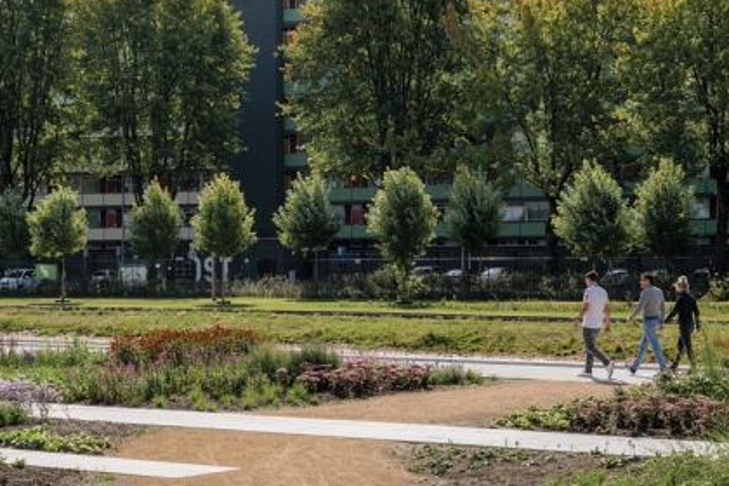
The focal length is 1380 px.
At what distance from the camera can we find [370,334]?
3346 cm

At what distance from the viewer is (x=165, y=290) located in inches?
2531

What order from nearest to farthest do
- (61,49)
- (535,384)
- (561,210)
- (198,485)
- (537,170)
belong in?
(198,485) < (535,384) < (561,210) < (537,170) < (61,49)

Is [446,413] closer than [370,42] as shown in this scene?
Yes

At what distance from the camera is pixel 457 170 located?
60.3 meters

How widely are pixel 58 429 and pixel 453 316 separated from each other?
76.1 ft

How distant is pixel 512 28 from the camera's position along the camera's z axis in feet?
212

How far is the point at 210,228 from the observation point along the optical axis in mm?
59147

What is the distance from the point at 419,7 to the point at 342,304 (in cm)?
2225

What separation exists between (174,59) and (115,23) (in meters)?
3.93

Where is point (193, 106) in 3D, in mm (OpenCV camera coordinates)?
(-9161, -7297, 73924)

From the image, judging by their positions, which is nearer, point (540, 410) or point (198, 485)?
point (198, 485)

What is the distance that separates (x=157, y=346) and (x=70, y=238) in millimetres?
43174

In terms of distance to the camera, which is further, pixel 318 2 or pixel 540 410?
pixel 318 2

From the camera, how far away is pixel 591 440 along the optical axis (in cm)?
1616

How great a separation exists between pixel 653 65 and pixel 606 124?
481 cm

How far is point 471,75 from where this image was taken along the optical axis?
65695mm

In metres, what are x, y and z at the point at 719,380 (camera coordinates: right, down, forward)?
(4.70, 1.83, 18.23)

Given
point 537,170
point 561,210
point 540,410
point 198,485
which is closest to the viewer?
point 198,485

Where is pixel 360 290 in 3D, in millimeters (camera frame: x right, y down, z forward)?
(-170, 1876, 54067)

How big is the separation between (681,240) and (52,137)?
132 ft

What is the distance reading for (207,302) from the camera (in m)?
54.4

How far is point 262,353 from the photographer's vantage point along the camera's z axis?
23.2 m
